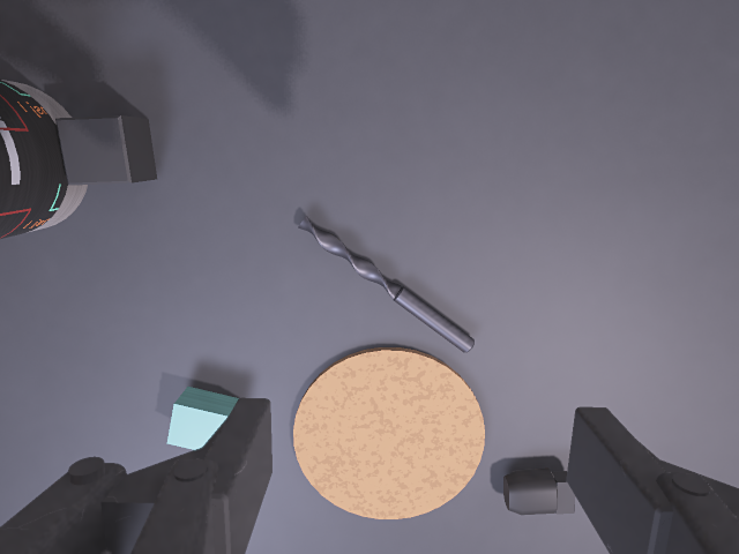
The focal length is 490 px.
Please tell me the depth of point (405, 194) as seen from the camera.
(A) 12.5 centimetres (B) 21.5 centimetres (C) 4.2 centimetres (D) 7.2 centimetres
(B) 21.5 centimetres
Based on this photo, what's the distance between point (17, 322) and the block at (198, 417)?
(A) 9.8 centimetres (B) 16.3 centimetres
(A) 9.8 centimetres
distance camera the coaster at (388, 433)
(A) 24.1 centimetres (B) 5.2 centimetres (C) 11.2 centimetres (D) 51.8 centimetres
(A) 24.1 centimetres
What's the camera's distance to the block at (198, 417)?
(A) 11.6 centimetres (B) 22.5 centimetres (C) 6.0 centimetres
(B) 22.5 centimetres
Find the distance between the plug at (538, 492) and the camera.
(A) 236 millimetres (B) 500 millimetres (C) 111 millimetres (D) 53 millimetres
(A) 236 millimetres
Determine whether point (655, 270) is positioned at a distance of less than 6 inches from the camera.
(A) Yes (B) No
(B) No
